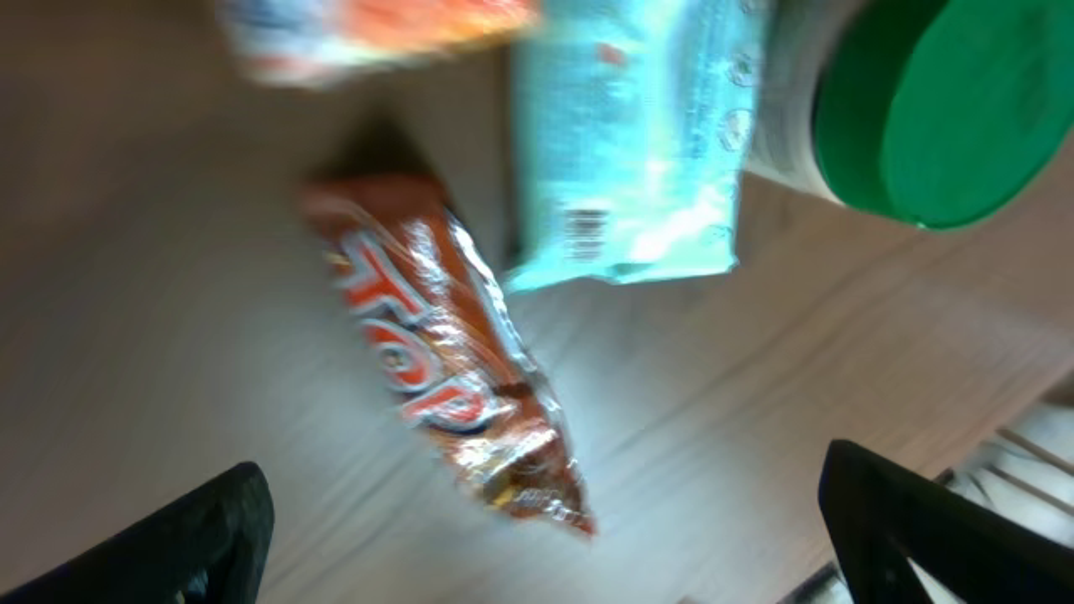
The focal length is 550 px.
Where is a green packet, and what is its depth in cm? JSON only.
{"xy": [635, 67], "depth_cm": 15.4}
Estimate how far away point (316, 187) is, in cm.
17.3
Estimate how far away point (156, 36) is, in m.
0.15
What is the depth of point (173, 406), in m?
0.19
